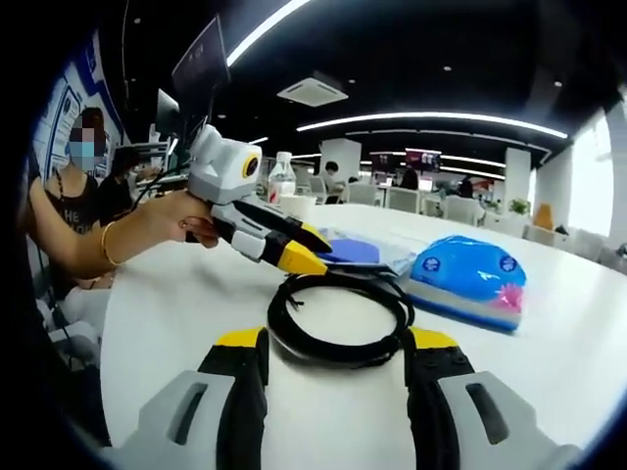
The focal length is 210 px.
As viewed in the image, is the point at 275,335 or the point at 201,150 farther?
the point at 201,150

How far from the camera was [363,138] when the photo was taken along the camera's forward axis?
14.794 ft

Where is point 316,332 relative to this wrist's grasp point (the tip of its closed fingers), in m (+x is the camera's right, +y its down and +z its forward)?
(-0.022, 0.020, 0.027)

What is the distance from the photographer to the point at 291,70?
95.32 inches

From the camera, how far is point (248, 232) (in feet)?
0.556

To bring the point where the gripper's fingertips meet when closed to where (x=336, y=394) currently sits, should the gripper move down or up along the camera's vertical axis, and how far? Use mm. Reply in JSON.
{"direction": "down", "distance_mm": 37}

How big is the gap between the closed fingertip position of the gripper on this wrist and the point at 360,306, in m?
0.072

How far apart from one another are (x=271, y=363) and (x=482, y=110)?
439.8 centimetres

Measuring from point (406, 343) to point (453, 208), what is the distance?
280.2cm

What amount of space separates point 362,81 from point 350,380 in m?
3.714

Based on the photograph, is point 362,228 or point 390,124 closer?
point 362,228

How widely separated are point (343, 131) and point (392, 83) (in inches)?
79.55

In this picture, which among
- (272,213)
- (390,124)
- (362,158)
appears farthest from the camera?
(362,158)

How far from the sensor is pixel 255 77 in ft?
8.268

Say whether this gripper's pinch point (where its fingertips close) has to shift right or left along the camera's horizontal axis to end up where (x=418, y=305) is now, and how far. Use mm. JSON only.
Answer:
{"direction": "right", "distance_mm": 82}

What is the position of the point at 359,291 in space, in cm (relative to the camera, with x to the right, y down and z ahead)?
(3.2, 5.9, 22.6)

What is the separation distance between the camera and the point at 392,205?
8.668ft

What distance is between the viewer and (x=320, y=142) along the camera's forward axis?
465.2cm

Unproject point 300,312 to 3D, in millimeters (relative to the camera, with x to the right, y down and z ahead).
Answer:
(-28, 67, 179)

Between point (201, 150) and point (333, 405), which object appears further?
point (201, 150)

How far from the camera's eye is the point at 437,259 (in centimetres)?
18.9

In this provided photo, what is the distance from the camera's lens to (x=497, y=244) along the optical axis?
0.511 metres

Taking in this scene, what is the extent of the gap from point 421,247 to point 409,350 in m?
0.372

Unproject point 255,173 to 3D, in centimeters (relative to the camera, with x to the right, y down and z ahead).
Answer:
(-8.8, -7.6, 22.3)

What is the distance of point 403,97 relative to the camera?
2.918 m

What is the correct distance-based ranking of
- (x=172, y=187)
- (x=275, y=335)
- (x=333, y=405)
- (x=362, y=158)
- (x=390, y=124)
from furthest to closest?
(x=362, y=158) → (x=390, y=124) → (x=172, y=187) → (x=275, y=335) → (x=333, y=405)

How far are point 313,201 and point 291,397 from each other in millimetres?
357
